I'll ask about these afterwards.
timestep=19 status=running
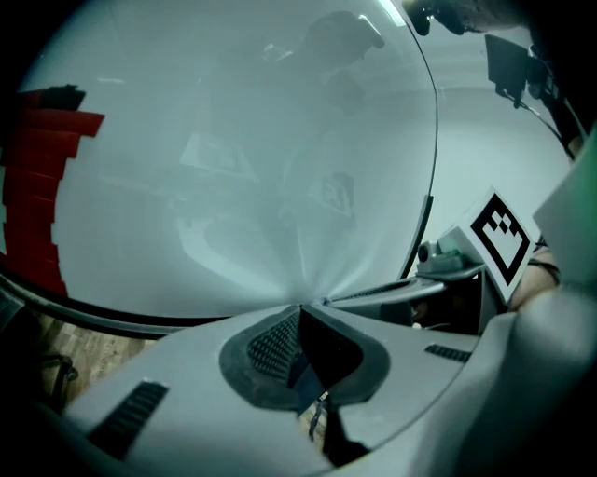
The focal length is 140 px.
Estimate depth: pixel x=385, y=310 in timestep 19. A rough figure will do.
84 mm.
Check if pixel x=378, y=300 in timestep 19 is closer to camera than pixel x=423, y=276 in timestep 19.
Yes.
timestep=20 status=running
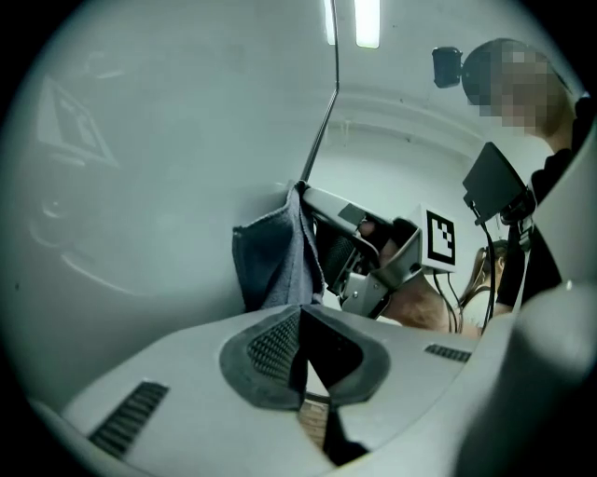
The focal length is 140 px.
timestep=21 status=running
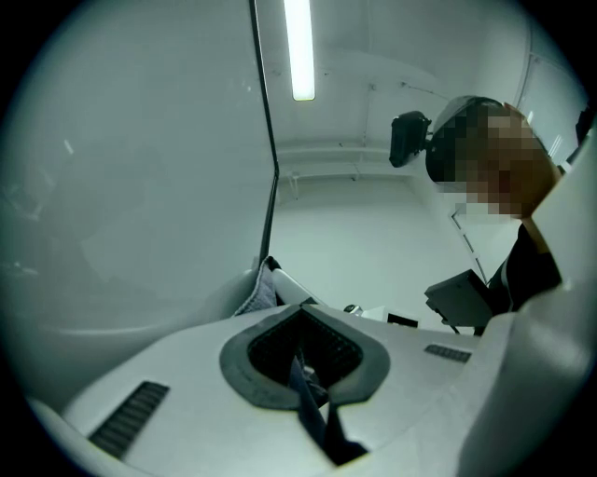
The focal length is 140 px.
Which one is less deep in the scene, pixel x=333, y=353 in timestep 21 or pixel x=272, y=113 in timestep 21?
Pixel x=333, y=353 in timestep 21.
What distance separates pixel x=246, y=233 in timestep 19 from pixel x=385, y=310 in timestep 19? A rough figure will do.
116 mm.
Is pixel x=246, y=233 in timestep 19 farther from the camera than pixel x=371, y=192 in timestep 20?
No.
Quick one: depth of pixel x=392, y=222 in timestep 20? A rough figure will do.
121 mm.
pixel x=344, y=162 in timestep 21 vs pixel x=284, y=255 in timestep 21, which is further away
Pixel x=344, y=162 in timestep 21.
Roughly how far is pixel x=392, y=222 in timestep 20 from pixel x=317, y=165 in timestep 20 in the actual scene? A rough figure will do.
1713 mm.
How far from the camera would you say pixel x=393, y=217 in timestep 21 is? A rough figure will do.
1599 mm.
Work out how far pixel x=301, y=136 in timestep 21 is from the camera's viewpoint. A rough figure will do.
1598 mm.
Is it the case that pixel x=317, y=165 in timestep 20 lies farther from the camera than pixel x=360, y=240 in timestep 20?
Yes.
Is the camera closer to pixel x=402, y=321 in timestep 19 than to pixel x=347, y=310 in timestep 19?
Yes.
